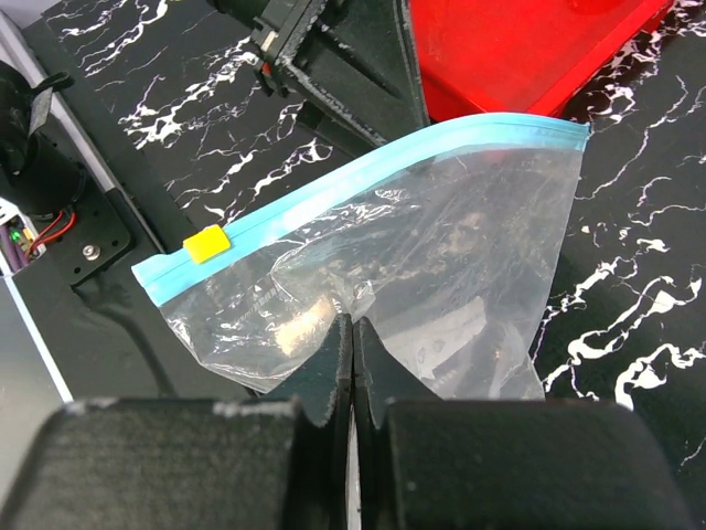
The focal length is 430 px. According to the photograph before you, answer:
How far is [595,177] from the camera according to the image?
37.1 cm

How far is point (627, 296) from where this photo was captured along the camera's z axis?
1.101ft

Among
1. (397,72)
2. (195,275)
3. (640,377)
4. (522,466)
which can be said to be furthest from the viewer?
(640,377)

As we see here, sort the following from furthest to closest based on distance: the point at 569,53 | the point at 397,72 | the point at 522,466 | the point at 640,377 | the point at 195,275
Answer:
the point at 569,53
the point at 640,377
the point at 397,72
the point at 195,275
the point at 522,466

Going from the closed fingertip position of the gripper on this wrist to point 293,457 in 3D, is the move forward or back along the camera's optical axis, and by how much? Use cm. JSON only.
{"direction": "back", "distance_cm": 11.2}

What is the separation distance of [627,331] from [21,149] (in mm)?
479

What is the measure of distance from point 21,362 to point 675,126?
1.992 feet

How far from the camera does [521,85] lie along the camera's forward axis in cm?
40.6

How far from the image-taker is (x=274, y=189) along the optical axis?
0.40 metres

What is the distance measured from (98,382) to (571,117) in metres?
0.47

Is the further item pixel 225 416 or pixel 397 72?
pixel 397 72

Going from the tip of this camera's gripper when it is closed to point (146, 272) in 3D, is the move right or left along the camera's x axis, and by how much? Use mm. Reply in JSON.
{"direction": "left", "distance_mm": 71}

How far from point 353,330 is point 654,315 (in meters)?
0.30

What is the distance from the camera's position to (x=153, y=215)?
40.4cm

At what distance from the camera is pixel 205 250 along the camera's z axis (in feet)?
0.50

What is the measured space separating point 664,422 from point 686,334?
2.73 inches

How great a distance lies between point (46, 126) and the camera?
0.45m

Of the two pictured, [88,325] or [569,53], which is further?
[569,53]

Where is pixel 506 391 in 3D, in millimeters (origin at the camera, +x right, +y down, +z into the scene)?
(108, 88, 312)

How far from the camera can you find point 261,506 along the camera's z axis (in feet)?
0.10

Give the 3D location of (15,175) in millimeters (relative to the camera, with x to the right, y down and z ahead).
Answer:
(-272, -76, 341)

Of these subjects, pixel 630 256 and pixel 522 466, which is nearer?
pixel 522 466

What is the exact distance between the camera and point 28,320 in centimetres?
37.9

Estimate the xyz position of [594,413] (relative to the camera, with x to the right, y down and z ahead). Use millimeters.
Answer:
(19, 11, 34)

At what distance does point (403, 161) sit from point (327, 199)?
34 millimetres

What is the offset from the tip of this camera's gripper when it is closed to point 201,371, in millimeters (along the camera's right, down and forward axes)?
(-124, 63, 199)

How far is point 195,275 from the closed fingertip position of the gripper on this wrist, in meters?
0.06
